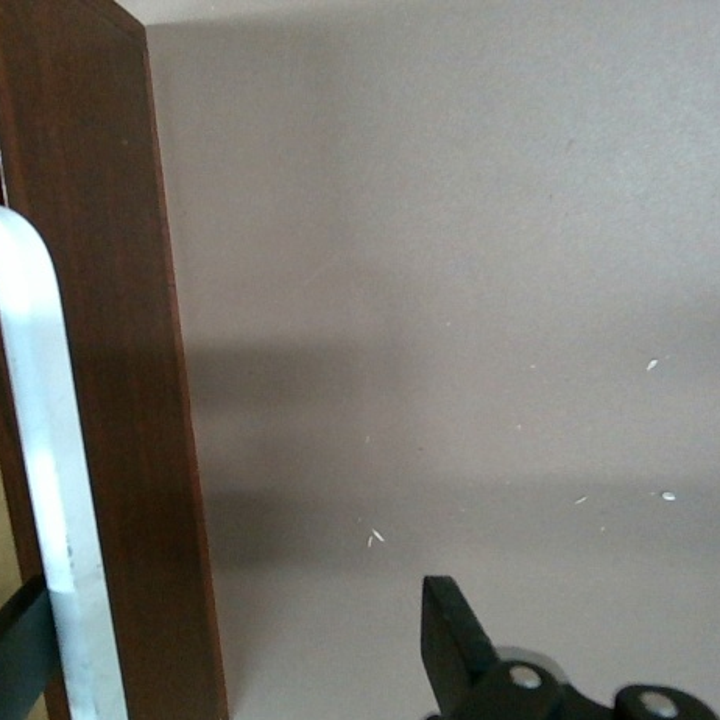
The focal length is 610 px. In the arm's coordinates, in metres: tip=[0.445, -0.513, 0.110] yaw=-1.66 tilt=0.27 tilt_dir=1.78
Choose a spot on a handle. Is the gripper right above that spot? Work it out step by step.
Handle: at (8, 242)
Spot straight below the gripper: (327, 471)
Gap right in the image ≈ -0.038 m
Gap up in the image ≈ 0.097 m
Image right, in the arm's axes = (cos(yaw), sin(yaw)) = (cos(-1.66), sin(-1.66)) = (-0.089, -0.996)
Image up, in the arm's axes = (-sin(yaw), cos(yaw)) = (0.996, -0.089)
Move = gap right × image right + gap up × image up = -0.038 × (-0.089, -0.996) + 0.097 × (0.996, -0.089) = (0.100, 0.029) m
New position = tip + move = (0.445, -0.513) + (0.100, 0.029) = (0.545, -0.484) m
Distance to move = √(0.100² + 0.029²) = 0.104 m
Lined up (within 0.02 m)? 0.104 ≥ 0.02, so no
